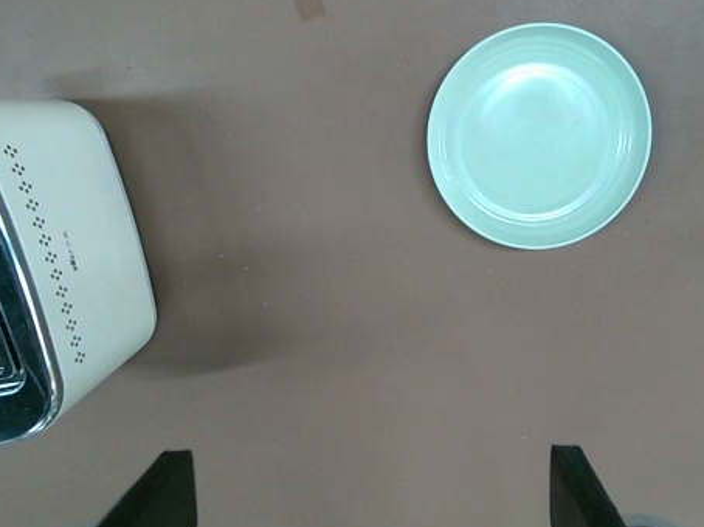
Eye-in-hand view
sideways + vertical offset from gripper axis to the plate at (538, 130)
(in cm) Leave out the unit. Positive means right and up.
12.3, 12.2
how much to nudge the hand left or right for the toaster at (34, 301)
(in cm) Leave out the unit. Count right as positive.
-25.2
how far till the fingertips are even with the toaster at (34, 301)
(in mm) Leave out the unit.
247
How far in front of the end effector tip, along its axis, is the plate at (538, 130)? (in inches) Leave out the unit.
15.5
